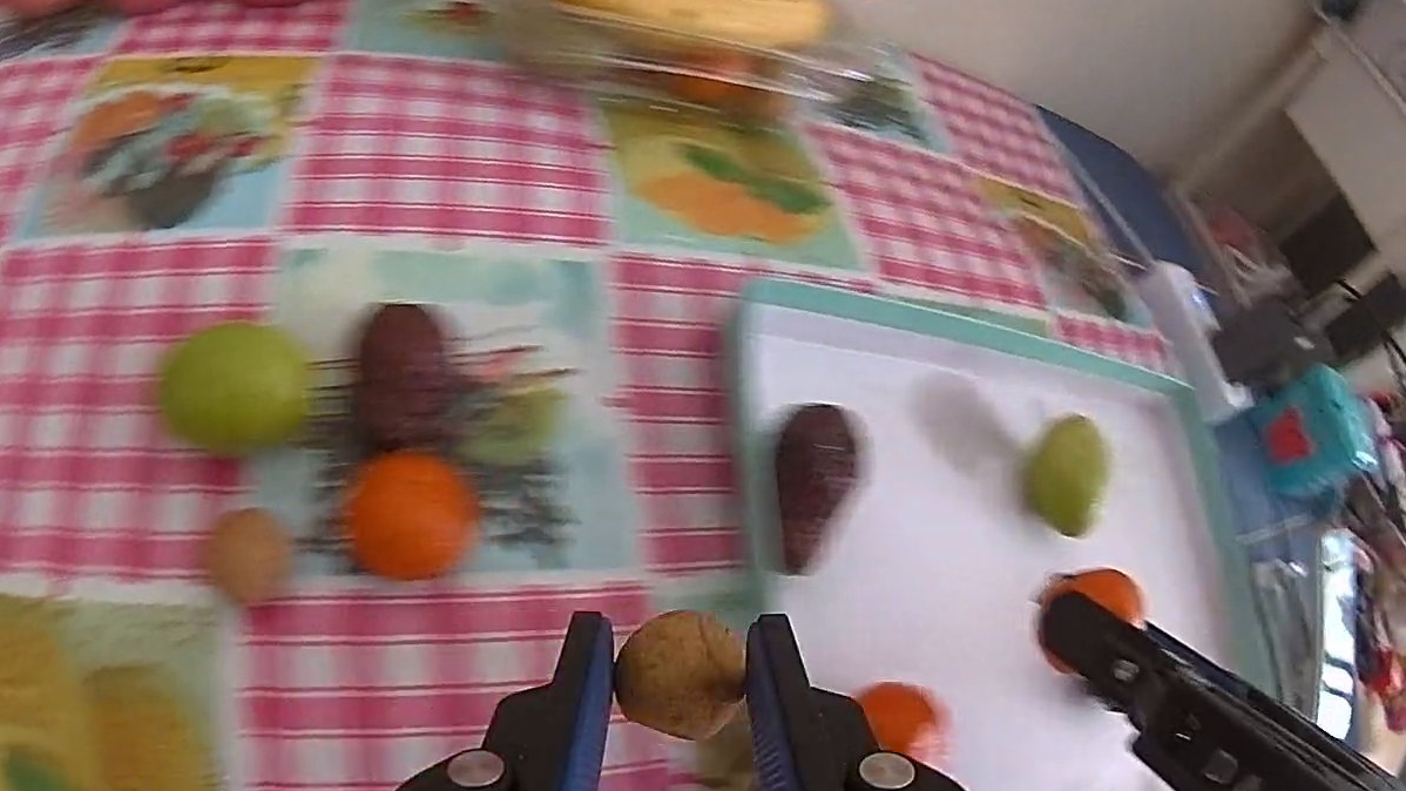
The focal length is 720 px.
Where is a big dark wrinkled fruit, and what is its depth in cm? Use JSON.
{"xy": [818, 445], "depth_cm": 22.2}
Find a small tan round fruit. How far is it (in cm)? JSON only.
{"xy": [250, 551], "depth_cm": 16.2}
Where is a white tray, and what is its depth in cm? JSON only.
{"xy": [928, 572], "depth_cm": 25.1}
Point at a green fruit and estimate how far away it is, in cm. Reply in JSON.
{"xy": [231, 386], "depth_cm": 16.8}
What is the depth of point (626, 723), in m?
0.198
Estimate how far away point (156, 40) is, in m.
0.244
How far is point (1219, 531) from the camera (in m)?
0.307
